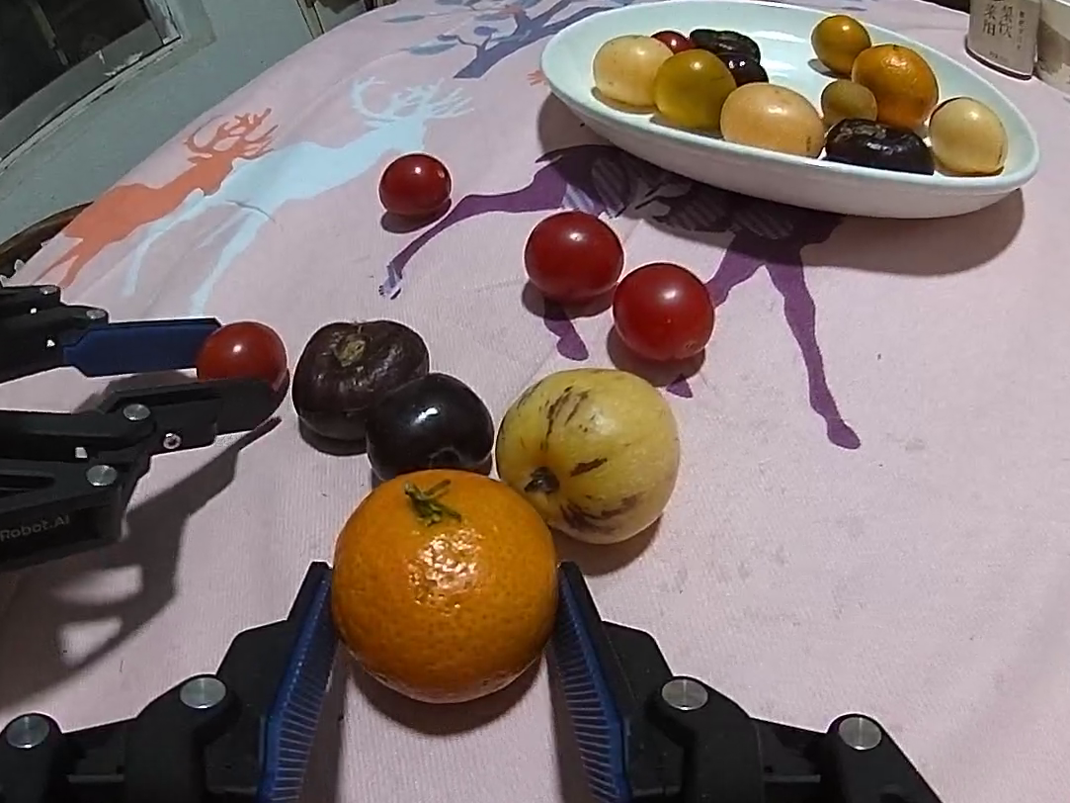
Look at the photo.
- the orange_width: 40 mm.
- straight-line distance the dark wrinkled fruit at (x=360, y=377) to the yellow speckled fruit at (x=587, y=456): 77 mm.
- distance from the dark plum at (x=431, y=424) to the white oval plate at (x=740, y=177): 139 mm.
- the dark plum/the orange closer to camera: The orange.
